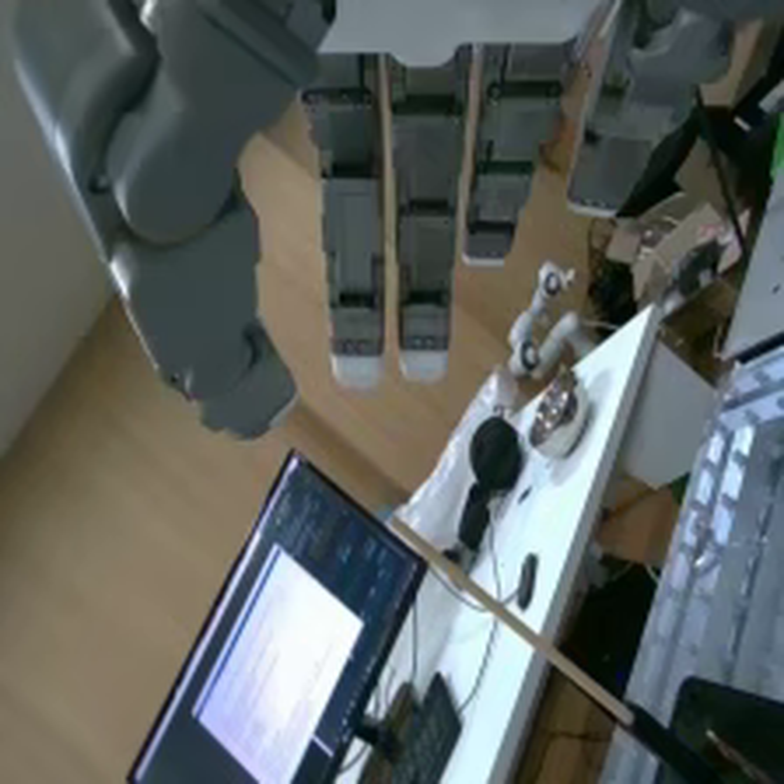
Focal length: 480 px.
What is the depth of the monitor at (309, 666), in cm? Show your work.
Real size ~ 32.8 cm
Opposite edges: (208, 616), (368, 696)
Size in pixels = sqrt((368 - 208)**2 + (696 - 616)**2) = 179 px
Distance = focal length * real size / size in pixels = 480 * 32.8 / 179 = 88.0 cm
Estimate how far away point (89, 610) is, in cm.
238.4
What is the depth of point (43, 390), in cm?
255.0
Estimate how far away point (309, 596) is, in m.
0.921
